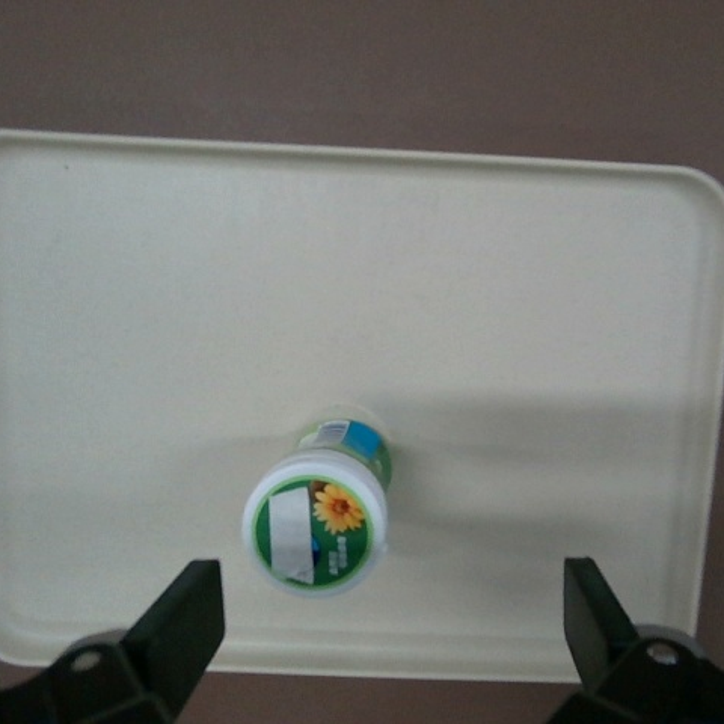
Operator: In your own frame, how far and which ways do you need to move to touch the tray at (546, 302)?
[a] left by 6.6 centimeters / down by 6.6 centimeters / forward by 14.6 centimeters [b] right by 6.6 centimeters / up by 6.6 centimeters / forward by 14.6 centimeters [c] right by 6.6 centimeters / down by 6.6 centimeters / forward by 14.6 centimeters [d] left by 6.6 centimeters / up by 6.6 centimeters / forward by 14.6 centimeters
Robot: b
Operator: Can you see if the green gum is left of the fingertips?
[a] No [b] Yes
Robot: b
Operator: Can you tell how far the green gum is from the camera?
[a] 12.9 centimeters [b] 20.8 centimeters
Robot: b
